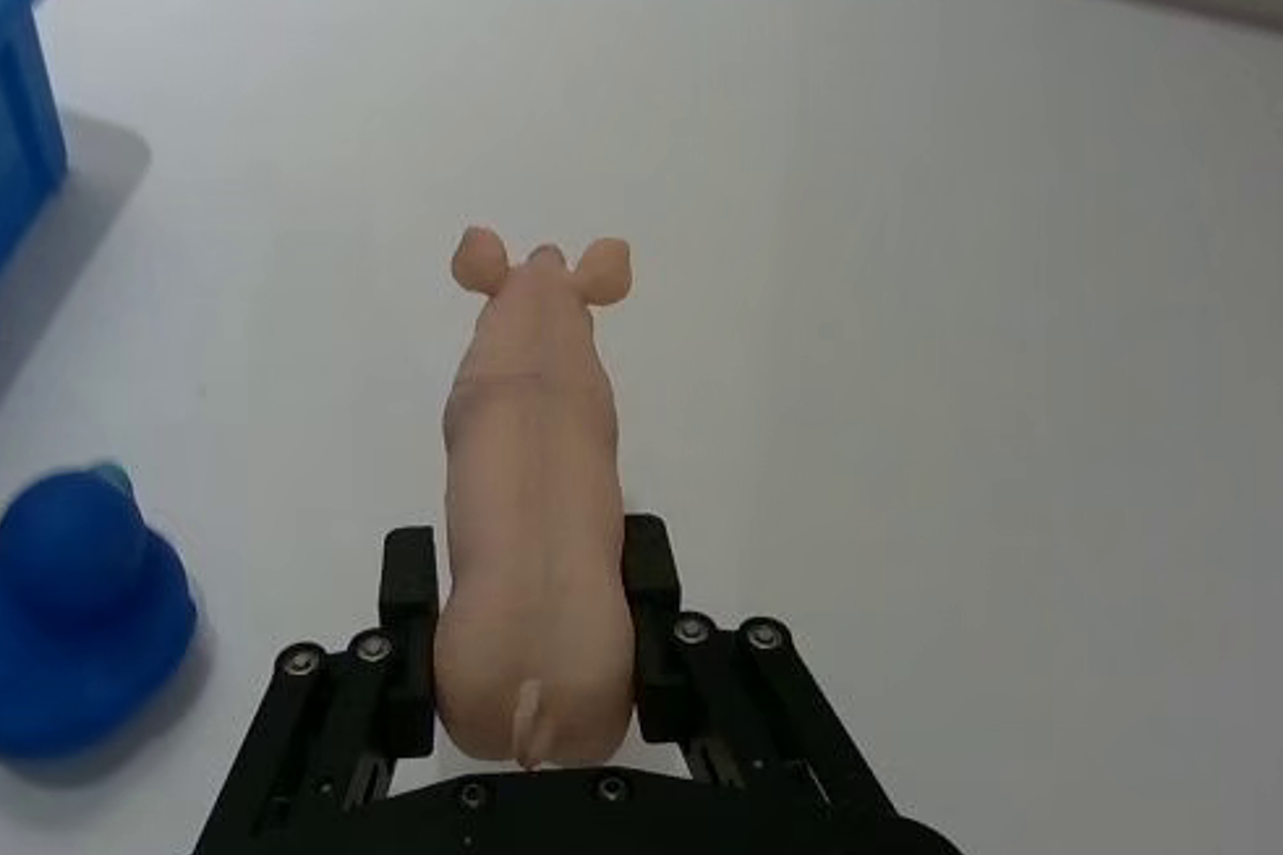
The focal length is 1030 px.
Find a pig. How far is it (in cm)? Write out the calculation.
Pixel: (526, 485)
Edge pixels: (445, 498), (623, 498)
Apparent span = 623 − 445 = 178 px
Real span ≈ 2.8 cm
Depth = focal length × real span / apparent span = 1030 × 2.8 / 178 = 16.2 cm
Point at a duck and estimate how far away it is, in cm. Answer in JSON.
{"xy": [69, 615], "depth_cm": 18.7}
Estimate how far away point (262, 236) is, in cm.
29.4
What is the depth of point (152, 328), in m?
0.269
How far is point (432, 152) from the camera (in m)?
0.325
